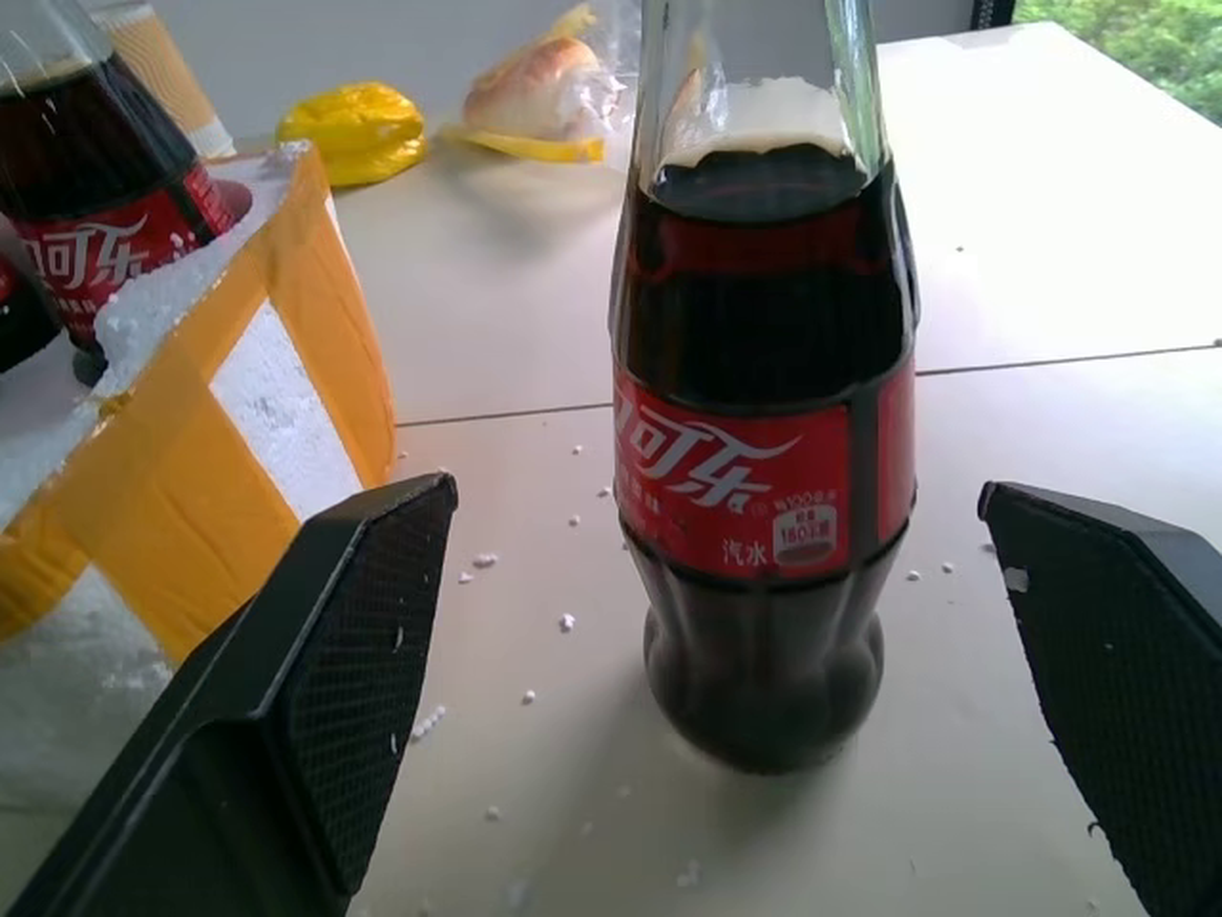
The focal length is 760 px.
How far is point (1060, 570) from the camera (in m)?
0.08
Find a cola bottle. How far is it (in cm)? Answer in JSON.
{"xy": [766, 285], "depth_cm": 10.5}
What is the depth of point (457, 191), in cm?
43.4
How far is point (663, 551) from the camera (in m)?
0.13
